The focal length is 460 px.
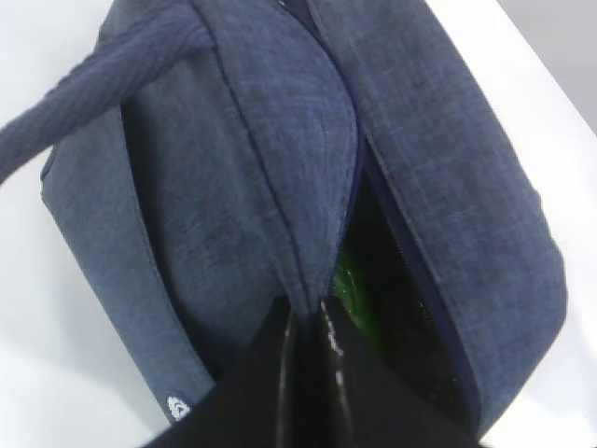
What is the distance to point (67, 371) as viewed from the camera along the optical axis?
26.1 centimetres

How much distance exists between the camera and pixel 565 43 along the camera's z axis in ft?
2.32

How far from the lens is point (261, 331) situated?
4.04 inches

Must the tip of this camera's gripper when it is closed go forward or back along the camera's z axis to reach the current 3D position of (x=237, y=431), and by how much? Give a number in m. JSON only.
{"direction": "back", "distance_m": 0.052}

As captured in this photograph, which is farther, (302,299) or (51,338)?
(51,338)

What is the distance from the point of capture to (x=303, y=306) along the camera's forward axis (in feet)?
0.33

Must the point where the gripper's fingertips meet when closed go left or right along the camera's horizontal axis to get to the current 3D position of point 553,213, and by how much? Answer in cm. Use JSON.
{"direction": "right", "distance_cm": 30.3}

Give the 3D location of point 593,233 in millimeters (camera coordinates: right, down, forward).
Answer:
(367, 31, 576)

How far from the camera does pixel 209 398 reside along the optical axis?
7.9 centimetres

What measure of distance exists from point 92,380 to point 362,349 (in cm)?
22.5

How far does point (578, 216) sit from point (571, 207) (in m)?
0.01

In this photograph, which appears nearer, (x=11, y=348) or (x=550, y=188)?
(x=11, y=348)

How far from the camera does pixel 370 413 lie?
0.241 feet

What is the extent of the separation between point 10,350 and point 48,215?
0.08m

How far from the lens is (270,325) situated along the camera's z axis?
0.339ft

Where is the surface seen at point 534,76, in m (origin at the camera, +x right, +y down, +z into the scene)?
(0.346, -0.195, 0.681)

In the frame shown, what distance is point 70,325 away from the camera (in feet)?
0.89

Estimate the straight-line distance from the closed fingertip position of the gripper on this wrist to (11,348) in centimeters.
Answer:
21.2

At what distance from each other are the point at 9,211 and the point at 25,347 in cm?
8.2

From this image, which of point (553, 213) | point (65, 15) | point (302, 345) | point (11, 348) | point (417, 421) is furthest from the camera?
point (553, 213)

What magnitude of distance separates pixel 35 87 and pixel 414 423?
0.34m

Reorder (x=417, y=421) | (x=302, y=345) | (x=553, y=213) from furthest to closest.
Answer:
(x=553, y=213) > (x=302, y=345) > (x=417, y=421)

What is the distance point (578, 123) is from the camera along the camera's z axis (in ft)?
2.25

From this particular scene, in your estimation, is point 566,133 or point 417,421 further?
point 566,133

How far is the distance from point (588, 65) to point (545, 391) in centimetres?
52.9

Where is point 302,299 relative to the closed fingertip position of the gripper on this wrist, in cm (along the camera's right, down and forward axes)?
(-0.1, -1.2, -2.0)

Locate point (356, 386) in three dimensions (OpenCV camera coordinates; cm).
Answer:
(1.0, 3.2, 8.2)
